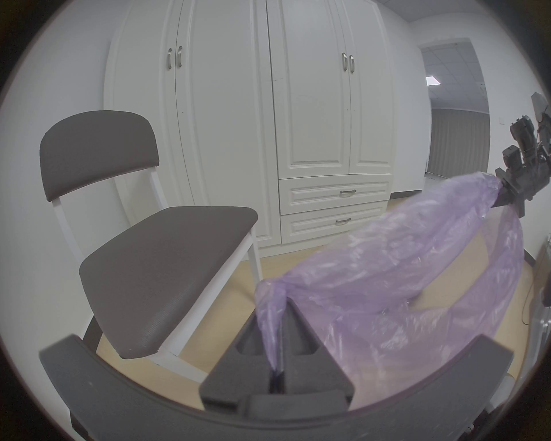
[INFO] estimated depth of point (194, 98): 440 mm.
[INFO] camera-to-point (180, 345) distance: 150 mm.
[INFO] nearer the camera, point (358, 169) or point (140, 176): Point (140, 176).
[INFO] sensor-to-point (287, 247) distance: 869 mm.
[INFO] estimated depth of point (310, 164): 675 mm.
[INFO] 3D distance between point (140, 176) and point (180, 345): 702 mm.
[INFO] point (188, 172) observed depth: 566 mm.
